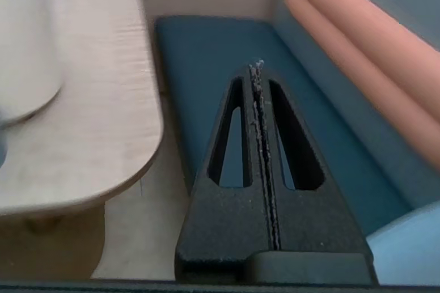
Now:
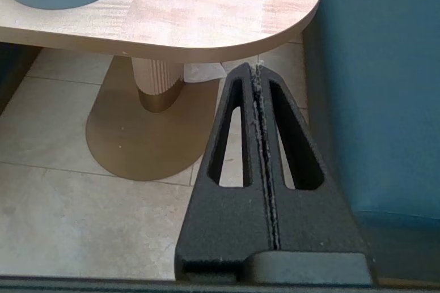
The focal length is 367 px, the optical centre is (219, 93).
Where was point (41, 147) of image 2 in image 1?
out of view
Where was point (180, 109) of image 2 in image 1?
[70, 225]
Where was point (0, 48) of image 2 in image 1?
out of view
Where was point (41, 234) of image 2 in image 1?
out of view
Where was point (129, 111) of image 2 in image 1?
[16, 241]
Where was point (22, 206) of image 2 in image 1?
out of view
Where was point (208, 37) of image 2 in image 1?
[83, 189]
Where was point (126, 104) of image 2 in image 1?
[12, 234]
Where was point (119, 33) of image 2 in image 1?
[13, 201]
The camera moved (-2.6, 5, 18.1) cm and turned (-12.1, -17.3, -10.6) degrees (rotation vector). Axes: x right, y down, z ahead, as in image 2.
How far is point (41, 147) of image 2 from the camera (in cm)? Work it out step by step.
In image 1: out of view, so can't triangulate
Estimated depth ≈ 109.0 cm
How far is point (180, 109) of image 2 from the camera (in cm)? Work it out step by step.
In image 1: (70, 225)
Lens distortion: small
With the camera's turn undone = (70, 225) rotated by (12.1, 17.3, 10.6) degrees = (179, 120)
Parallax in y = 120 − 109 = 11 px
Pixels from centre = 120 − 93 = 27 px
Depth = (focal length × move down − pixels from centre × move ahead) / parallax = (367 × 5 − 27 × 18.1) / 11 = (1835 − 488.7) / 11 = 1346.3 / 11 = 122.4 cm
